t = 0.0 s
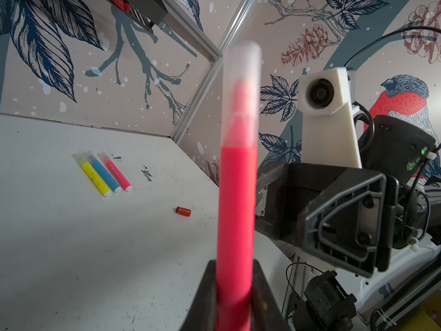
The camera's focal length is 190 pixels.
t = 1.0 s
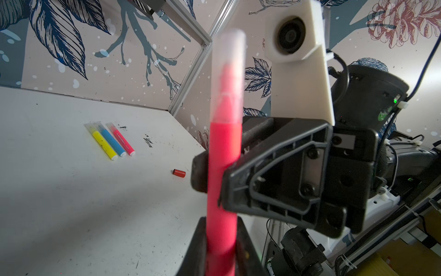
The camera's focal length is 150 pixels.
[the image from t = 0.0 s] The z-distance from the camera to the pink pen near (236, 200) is 0.068 metres.
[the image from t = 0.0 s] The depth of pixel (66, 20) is 0.456 metres.
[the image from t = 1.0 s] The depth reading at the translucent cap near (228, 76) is 0.065 metres.
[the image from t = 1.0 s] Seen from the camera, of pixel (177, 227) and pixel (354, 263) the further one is pixel (354, 263).
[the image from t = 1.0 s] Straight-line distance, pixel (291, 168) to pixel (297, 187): 0.011 metres.
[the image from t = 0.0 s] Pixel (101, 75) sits 0.575 metres from the camera.
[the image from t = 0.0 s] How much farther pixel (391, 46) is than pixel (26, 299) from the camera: 0.284 metres.
